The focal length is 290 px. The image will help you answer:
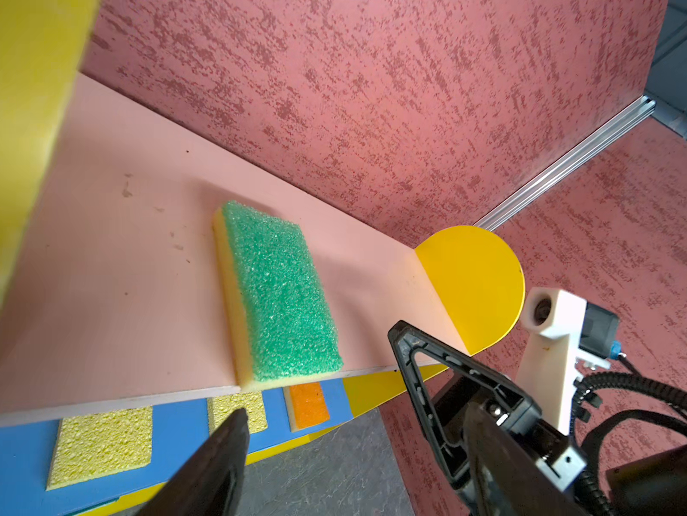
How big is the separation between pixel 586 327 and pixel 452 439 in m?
0.111

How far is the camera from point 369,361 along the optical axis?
0.253 meters

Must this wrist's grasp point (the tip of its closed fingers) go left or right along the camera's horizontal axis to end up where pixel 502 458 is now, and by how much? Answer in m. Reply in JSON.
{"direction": "right", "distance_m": 0.036}

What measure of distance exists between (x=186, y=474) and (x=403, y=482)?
90.6 cm

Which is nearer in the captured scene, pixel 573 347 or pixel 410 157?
pixel 573 347

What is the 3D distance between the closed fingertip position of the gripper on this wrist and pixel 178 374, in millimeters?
93

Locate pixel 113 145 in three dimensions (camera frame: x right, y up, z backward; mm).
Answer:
(-141, 65, -185)

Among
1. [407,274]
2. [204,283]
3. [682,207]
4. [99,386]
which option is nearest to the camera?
[99,386]

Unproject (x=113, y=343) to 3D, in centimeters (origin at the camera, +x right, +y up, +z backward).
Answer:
(-9.7, -3.4, -12.9)

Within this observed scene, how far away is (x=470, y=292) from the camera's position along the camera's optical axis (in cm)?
46.5

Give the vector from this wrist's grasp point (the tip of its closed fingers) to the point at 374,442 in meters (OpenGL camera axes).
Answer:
(0.080, -0.408, -0.677)

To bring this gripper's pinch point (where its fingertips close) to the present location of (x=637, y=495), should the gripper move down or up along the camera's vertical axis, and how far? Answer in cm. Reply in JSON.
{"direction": "down", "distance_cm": 7.8}

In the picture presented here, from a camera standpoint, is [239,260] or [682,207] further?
[682,207]

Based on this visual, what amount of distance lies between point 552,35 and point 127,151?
561 mm

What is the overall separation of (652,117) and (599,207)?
21.3 centimetres

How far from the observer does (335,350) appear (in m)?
0.200

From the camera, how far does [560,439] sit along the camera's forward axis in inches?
6.01

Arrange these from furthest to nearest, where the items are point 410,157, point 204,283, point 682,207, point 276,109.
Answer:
point 682,207 > point 410,157 > point 276,109 > point 204,283

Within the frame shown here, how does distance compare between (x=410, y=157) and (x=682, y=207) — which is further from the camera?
(x=682, y=207)

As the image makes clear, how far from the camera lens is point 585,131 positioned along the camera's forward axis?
2.126 ft

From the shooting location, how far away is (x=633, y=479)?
167 millimetres

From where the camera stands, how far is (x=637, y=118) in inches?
24.59

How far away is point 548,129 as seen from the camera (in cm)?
58.6

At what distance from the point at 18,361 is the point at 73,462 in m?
0.261

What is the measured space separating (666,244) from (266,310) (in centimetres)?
82.0

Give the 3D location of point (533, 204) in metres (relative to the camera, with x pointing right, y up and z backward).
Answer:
(0.508, 0.133, -0.749)

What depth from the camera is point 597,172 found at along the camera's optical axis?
671mm
